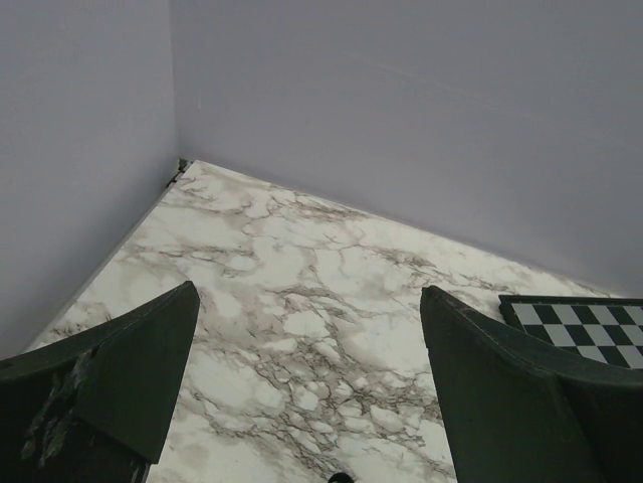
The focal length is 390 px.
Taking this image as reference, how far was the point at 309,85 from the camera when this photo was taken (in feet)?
1.859

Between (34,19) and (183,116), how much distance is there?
308mm

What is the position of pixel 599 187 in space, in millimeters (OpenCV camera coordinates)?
(404, -86, 571)

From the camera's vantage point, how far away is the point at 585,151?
1.778ft

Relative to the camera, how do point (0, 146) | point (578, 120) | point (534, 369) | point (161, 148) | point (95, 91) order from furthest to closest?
point (161, 148) > point (578, 120) > point (95, 91) > point (0, 146) > point (534, 369)

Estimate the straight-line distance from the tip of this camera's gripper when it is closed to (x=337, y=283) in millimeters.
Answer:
413

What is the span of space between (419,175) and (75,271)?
1.643ft

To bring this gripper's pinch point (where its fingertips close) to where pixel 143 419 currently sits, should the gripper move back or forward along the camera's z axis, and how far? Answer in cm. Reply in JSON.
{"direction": "back", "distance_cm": 4.4}

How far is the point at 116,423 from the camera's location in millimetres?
92

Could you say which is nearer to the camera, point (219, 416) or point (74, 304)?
point (219, 416)

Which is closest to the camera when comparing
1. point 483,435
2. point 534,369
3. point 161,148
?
point 534,369

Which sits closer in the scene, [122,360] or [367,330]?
[122,360]

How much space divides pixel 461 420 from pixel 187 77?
628mm

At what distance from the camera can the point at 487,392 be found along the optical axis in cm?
9.1

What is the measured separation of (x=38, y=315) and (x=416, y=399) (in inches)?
17.55

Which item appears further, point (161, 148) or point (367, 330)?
point (161, 148)

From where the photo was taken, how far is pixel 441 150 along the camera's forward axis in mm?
588

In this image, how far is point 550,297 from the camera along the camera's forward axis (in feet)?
1.990

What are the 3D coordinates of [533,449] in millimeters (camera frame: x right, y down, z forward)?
(38, 37, 71)

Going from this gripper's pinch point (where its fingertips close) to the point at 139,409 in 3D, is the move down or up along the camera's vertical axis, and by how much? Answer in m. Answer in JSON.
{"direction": "down", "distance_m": 0.024}

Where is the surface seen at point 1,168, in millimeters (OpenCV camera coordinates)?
(-285, -68, 343)

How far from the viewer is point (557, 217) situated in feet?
2.027

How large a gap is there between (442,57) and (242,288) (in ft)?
1.301

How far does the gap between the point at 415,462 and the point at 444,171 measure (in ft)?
1.332

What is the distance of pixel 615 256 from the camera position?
64.0cm

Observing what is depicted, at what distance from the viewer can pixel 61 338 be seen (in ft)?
1.386

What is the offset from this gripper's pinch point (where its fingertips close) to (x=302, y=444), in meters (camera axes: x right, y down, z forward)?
(-0.016, 0.185, 0.254)
